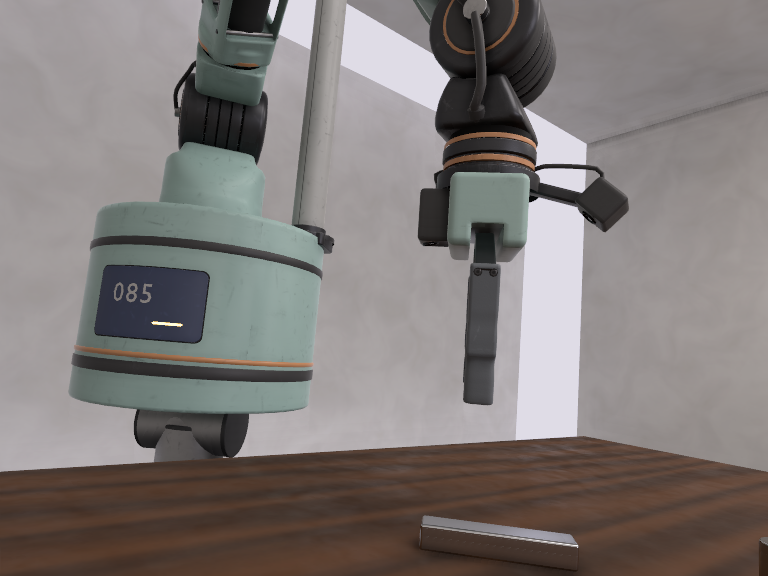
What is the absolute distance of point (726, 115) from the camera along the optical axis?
169.55 inches

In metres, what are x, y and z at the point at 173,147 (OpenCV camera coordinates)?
(-1.436, -0.958, 3.447)

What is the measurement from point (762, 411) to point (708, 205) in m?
1.714

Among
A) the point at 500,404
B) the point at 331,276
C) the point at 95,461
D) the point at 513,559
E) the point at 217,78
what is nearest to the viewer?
the point at 513,559

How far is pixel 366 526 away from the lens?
0.352 m

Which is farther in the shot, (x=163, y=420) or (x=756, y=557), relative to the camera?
(x=163, y=420)

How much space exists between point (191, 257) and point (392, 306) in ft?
12.944

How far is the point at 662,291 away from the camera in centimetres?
451.0

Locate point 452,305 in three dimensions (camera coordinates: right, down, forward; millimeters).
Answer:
(683, 174, 5036)

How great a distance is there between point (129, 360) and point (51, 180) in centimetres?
299.8

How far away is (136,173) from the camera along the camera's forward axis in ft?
10.807

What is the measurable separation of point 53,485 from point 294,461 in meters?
0.217

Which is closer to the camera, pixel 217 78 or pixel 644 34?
pixel 217 78

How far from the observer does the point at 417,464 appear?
567 millimetres

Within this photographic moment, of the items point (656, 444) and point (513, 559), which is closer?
point (513, 559)

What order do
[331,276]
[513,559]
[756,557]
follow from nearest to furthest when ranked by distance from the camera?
1. [513,559]
2. [756,557]
3. [331,276]

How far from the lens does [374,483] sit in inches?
18.46

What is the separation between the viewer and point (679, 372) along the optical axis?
430.5cm

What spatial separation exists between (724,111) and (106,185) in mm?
4875

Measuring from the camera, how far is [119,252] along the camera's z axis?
0.647 meters

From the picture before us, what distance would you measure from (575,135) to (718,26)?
1794mm

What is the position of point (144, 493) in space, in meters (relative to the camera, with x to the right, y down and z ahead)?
(-0.181, 0.156, 0.383)

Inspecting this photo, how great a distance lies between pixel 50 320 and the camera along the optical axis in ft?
9.728
